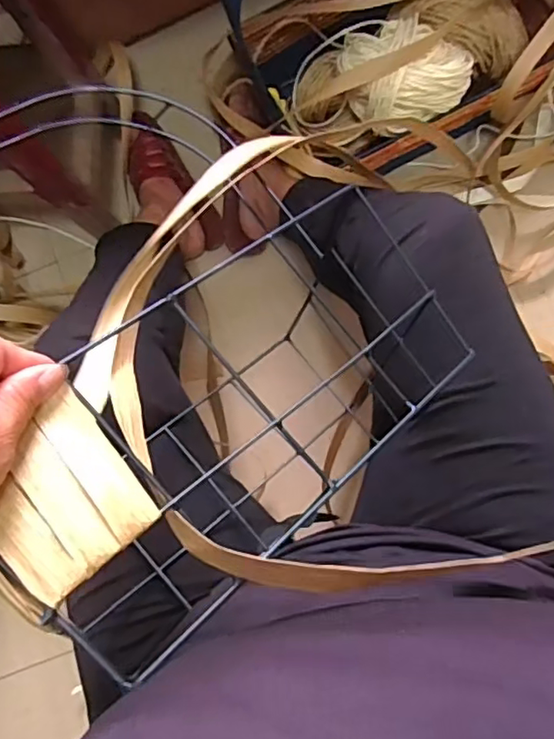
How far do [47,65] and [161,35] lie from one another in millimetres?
307

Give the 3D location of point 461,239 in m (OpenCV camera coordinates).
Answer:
(0.153, -0.108, 0.485)

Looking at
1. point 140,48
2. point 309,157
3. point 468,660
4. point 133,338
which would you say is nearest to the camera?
point 468,660

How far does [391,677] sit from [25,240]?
3.133 ft

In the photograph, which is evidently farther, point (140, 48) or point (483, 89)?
point (140, 48)

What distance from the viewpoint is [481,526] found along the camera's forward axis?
0.439 metres

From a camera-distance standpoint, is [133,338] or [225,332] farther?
[225,332]

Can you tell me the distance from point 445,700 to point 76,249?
0.908 metres

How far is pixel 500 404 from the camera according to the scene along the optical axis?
46.2 centimetres

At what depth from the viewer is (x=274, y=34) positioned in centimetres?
86.7

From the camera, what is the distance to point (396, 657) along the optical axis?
0.228 meters

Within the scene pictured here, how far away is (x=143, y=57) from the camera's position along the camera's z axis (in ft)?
3.274

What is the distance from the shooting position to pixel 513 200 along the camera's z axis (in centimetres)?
86.6

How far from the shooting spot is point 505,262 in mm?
882

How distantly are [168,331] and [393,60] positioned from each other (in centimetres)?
43.5

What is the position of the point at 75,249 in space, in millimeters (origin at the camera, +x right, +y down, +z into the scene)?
(-332, -198, 964)

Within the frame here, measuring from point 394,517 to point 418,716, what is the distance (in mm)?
266

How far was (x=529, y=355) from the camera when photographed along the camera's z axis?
48.5cm

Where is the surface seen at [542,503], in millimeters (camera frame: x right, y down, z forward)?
(197, 99, 434)

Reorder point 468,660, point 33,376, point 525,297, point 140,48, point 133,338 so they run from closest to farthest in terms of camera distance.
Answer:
point 468,660 → point 33,376 → point 133,338 → point 525,297 → point 140,48

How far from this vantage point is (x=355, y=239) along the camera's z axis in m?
0.565

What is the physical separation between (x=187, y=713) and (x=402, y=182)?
0.805m

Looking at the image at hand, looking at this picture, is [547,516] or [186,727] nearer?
[186,727]
